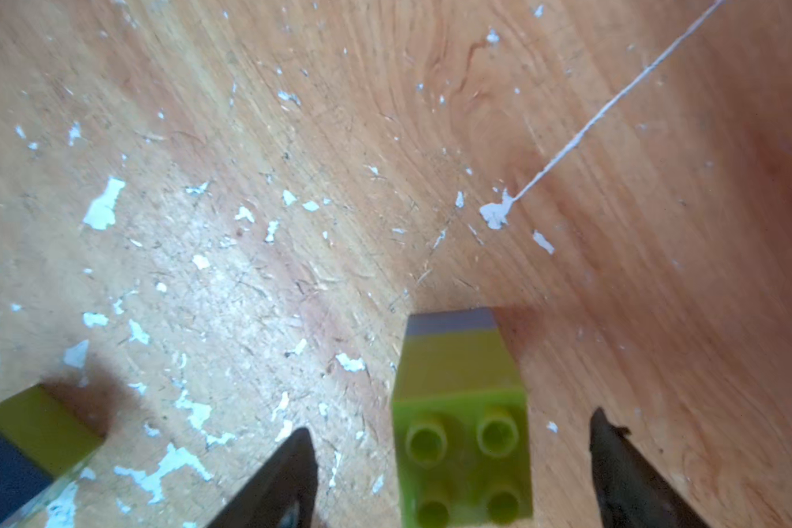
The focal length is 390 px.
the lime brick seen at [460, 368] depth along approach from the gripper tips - 1.3 centimeters
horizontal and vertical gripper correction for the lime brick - right 0.1 centimeters and up 1.2 centimeters
